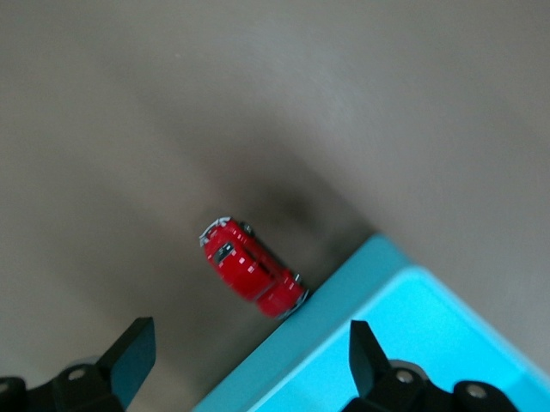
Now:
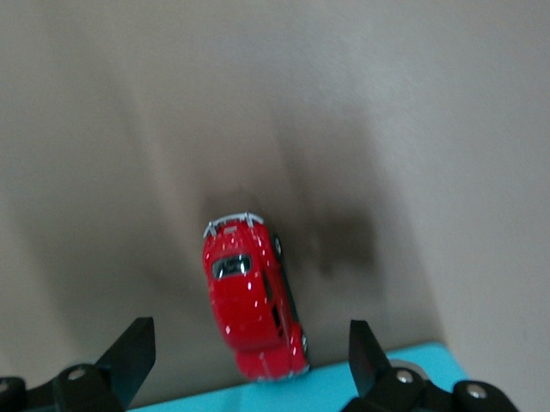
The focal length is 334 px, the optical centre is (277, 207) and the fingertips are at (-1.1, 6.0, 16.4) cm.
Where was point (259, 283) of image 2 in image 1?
[244, 255]
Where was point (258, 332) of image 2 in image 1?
[258, 284]
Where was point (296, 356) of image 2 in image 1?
[294, 288]
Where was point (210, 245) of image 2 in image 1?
[207, 249]
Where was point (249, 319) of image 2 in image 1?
[249, 278]
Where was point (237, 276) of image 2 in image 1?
[229, 258]
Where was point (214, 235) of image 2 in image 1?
[207, 242]
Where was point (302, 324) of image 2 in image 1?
[290, 268]
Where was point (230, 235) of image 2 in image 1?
[215, 236]
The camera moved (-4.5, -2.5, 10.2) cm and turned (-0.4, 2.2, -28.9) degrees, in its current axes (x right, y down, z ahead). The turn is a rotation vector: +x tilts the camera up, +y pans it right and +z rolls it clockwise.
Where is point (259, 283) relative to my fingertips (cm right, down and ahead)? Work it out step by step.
In image 1: (244, 255)
Lens distortion: small
Corrected for the turn = (244, 255) rotated by (0.4, -2.2, 28.9) degrees = (213, 228)
Disparity in y = 228 - 283 = -55 px
Pixels from centre = 228 - 207 = 21 px
Depth = (focal length · move down - pixels from centre · move ahead) / disparity = (334 · (-2.5) - 21 · 10.2) / (-55) = (-835 - 214.2) / (-55) = -1049.2 / (-55) = 19.1 cm
Right of the camera = (x - centre x) · depth / focal length = (259 - 277) · 19.1 / 334 = -1.0 cm
Down from the camera = (y - centre y) · depth / focal length = (283 - 207) · 19.1 / 334 = 4.3 cm
From the fingertips = (right, down, depth) - fingertips = (-1.0, 4.3, 19.1) - (-1.1, 6.0, 16.4) = (0.1, -1.7, 2.7) cm
Between the fingers? no
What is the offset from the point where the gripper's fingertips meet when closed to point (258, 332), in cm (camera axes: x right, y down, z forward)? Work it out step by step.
In image 1: (258, 284)
Lens distortion: small
Corrected for the turn = (258, 284) rotated by (0.4, -2.2, 28.9) degrees = (211, 260)
Disparity in y = 260 - 332 = -72 px
Pixels from centre = 260 - 207 = 53 px
Depth = (focal length · move down - pixels from centre · move ahead) / disparity = (334 · (-2.5) - 53 · 10.2) / (-72) = (-835 - 540.6) / (-72) = -1375.6 / (-72) = 19.1 cm
Right of the camera = (x - centre x) · depth / focal length = (258 - 277) · 19.1 / 334 = -1.1 cm
Down from the camera = (y - centre y) · depth / focal length = (332 - 207) · 19.1 / 334 = 7.1 cm
From the fingertips = (right, down, depth) - fingertips = (-1.1, 7.1, 19.1) - (-1.1, 6.0, 16.4) = (0.0, 1.1, 2.7) cm
Between the fingers? no
